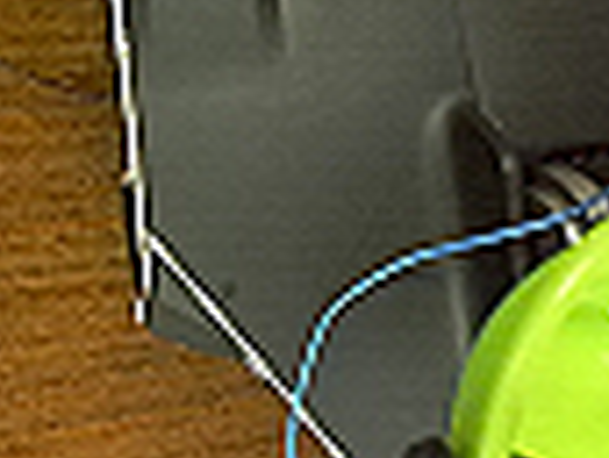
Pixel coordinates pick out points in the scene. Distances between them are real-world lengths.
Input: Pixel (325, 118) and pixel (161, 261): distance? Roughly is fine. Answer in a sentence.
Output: A straight line from pixel (325, 118) to pixel (161, 261) would be 0.14m long.
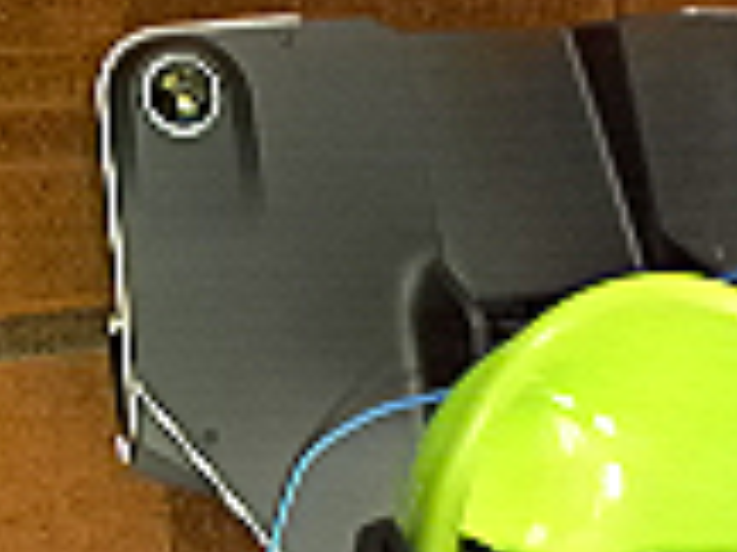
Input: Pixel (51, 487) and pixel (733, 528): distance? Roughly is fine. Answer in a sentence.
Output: A straight line from pixel (51, 487) to pixel (733, 528) would be 0.68m long.
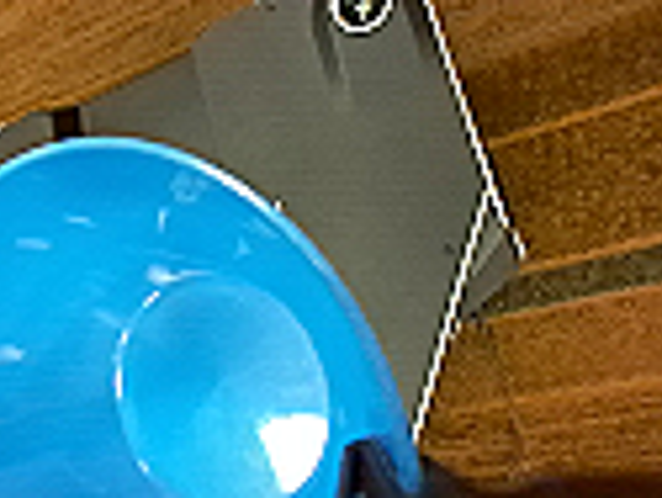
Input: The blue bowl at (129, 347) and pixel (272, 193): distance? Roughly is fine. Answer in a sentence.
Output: A straight line from the blue bowl at (129, 347) to pixel (272, 193) would be 0.26m long.
